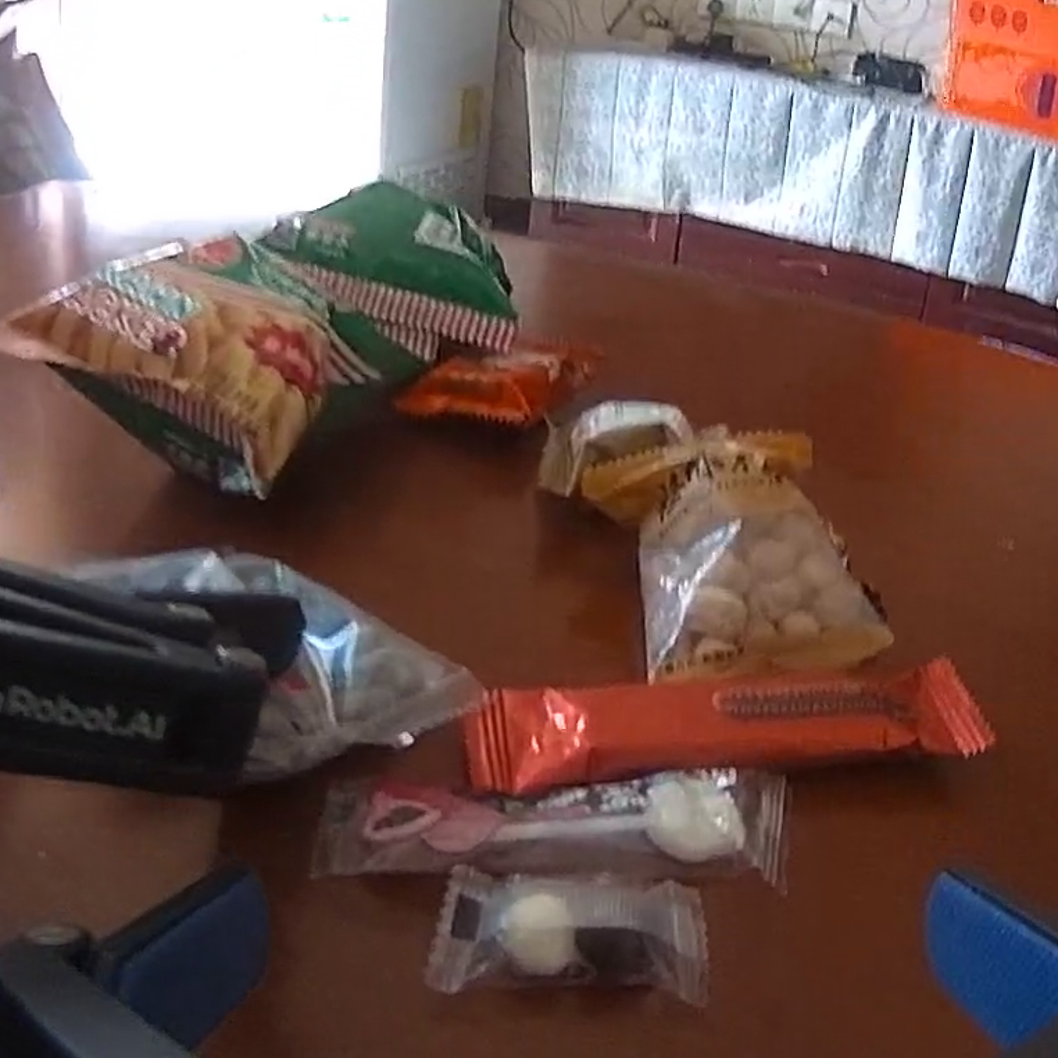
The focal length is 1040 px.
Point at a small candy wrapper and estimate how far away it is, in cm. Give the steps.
Location: (501, 932)
Endpoints: (438, 929), (706, 943)
Apparent size = sqrt((706 - 438)^2 + (943 - 929)^2) = 268 px
True size ≈ 5.2 cm
Depth = focal length * true size / apparent size = 1040 * 5.2 / 268 = 20.2 cm
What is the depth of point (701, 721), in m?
0.234
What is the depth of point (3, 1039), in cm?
7.3
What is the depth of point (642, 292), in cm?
56.9
